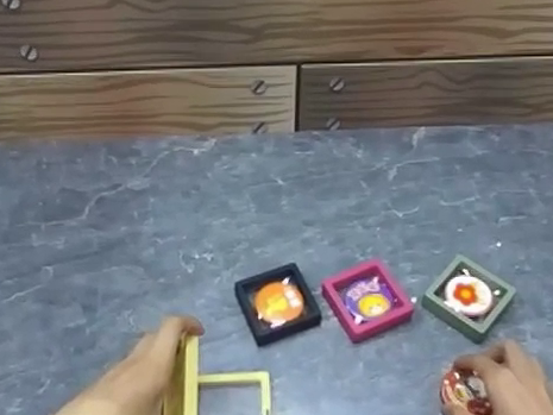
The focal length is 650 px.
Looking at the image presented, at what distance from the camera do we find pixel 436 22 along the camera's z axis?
0.728m

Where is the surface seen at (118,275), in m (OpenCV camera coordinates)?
(-0.172, 0.074, 0.696)

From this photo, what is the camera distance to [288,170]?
79.7cm

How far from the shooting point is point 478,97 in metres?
0.815

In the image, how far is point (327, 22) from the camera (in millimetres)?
722

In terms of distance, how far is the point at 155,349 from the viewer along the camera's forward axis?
49.7 centimetres

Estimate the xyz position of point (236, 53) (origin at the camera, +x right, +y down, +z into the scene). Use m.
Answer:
(-0.047, -0.178, 0.746)

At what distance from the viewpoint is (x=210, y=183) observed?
2.571ft

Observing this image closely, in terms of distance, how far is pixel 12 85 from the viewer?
2.527 feet

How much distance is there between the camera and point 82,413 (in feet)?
1.401

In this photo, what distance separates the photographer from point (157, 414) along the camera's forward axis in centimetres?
47.1

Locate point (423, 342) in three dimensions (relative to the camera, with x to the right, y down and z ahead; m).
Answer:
(0.147, 0.136, 0.650)

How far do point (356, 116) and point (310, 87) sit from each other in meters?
0.077
